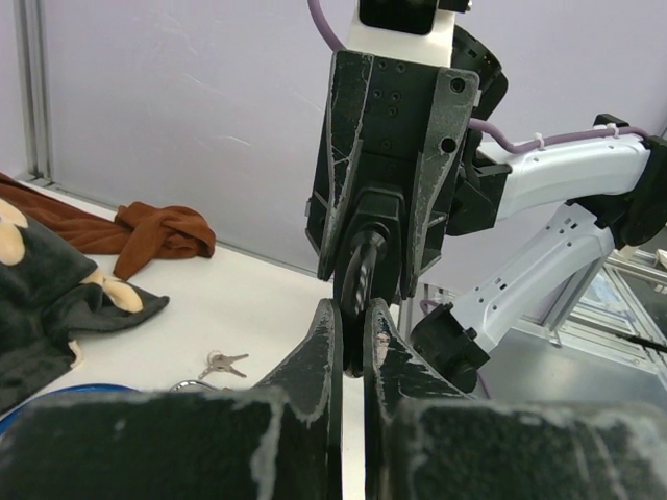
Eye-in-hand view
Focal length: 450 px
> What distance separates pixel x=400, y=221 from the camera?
around 18.7 centimetres
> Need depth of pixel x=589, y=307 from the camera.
around 95.0 centimetres
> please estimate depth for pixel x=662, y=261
around 121.7 centimetres
